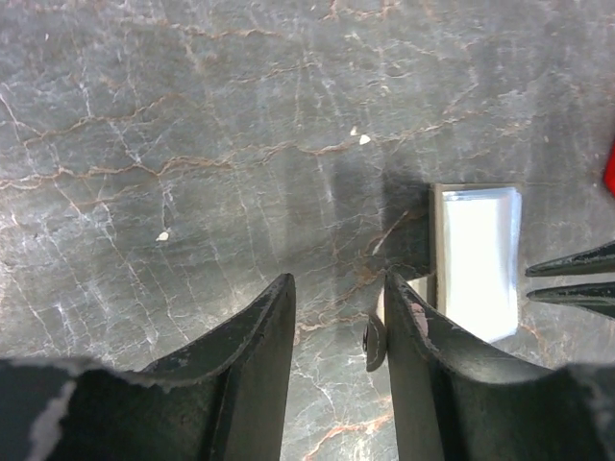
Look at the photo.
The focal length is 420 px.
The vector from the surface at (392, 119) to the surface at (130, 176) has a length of 135 mm.
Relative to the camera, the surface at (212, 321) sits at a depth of 192 mm.
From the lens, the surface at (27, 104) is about 155 mm away.
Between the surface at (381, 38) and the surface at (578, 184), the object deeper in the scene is the surface at (578, 184).
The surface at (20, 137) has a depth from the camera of 155 mm.
